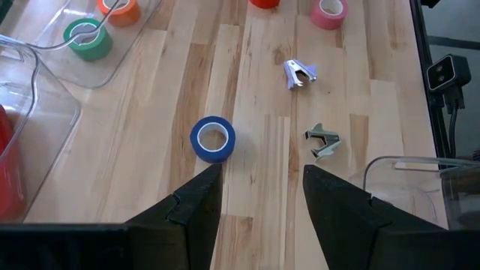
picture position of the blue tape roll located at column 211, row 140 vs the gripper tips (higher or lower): Higher.
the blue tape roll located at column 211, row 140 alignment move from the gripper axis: 5 cm left, 7 cm down.
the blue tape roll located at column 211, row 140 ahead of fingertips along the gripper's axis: 23 cm.
